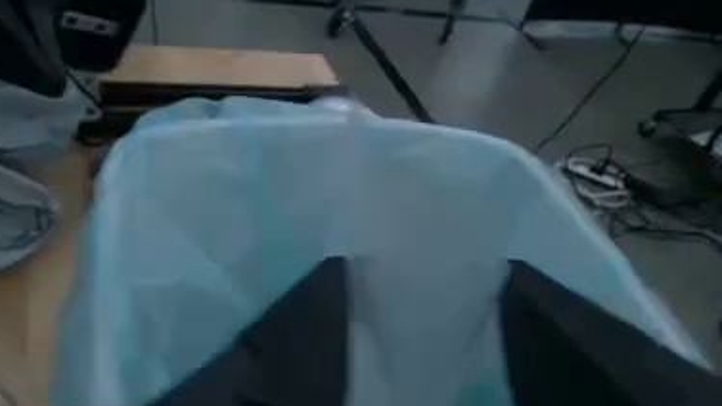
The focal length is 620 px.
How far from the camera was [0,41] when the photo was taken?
0.965ft

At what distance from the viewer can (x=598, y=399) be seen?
2.67 inches

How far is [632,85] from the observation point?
10.051 ft

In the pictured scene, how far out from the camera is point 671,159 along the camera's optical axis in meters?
2.569

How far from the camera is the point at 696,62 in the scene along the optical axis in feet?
11.650

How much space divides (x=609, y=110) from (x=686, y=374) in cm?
295.9

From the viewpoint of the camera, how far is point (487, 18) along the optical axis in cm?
319.3

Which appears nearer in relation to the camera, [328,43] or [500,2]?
[328,43]

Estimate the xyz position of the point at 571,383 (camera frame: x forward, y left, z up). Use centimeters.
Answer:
(7.4, -2.5, -2.1)

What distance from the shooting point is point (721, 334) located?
188.2 centimetres

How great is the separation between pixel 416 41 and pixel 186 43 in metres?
1.038

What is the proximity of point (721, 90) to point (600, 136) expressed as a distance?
63.8 cm

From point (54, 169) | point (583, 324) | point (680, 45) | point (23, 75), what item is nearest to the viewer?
point (583, 324)

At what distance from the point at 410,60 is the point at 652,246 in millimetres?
1193

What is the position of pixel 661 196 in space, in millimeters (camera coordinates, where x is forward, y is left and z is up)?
(2303, -1112, 26)

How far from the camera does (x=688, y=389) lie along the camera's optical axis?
63mm

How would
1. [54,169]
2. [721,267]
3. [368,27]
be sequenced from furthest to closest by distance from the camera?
1. [368,27]
2. [721,267]
3. [54,169]

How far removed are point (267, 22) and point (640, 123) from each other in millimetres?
1693

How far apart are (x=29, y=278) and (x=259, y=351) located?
19.25 inches

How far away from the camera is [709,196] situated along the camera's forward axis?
232.4cm

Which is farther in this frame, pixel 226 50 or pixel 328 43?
pixel 328 43

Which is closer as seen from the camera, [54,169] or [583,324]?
[583,324]

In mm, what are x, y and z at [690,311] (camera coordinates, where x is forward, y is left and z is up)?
(1925, -1013, -331)
